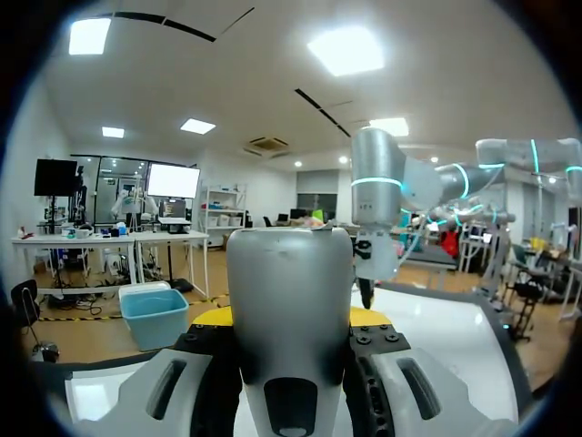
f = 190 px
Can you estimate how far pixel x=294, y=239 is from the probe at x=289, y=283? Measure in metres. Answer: 0.016
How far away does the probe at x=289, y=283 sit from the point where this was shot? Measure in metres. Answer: 0.066
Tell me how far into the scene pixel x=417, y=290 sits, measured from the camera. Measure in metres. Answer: 0.603
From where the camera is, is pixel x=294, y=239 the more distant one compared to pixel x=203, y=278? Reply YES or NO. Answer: NO.
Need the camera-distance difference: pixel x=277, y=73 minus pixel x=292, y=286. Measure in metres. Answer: 1.642
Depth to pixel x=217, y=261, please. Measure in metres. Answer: 3.415
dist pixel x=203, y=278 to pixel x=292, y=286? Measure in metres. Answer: 2.906
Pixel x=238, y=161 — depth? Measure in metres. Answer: 4.993
